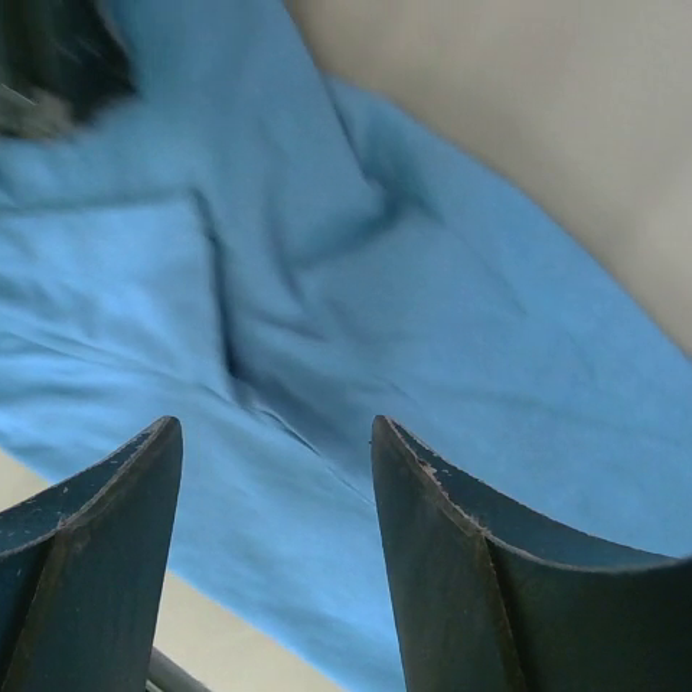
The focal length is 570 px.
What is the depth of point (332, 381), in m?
0.233
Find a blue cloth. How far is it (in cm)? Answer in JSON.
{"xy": [255, 258], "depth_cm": 22.4}
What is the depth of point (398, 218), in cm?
20.6
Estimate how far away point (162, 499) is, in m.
0.123
